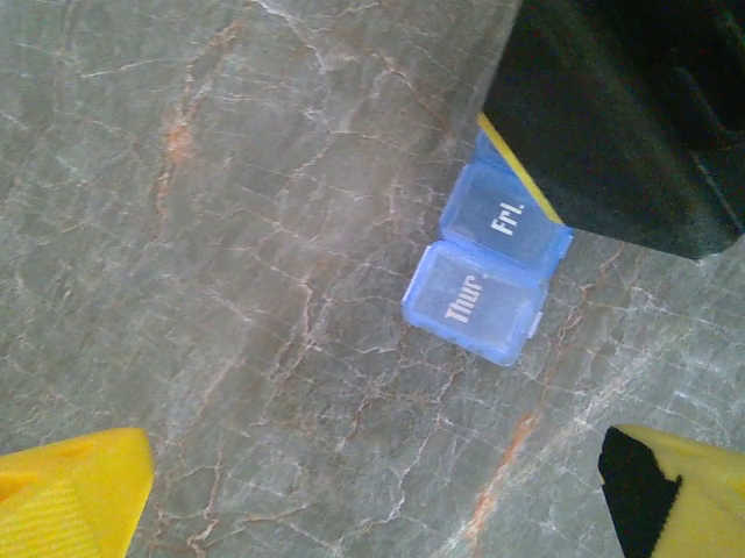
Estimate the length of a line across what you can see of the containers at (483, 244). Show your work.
Real span ≈ 4.0 cm
Edges: (439, 224), (551, 276)
Span in pixels = √((551 - 439)² + (276 - 224)²) = 123 px
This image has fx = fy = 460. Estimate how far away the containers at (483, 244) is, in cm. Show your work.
Distance from the camera = focal length × real span / span in pixels = 460 × 4.0 / 123 = 15.0 cm
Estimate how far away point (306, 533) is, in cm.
17.0
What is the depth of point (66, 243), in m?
0.174
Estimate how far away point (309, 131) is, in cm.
17.1
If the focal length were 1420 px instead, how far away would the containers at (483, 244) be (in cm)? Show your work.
Distance from the camera = focal length × real span / span in pixels = 1420 × 4.0 / 123 = 46.2 cm
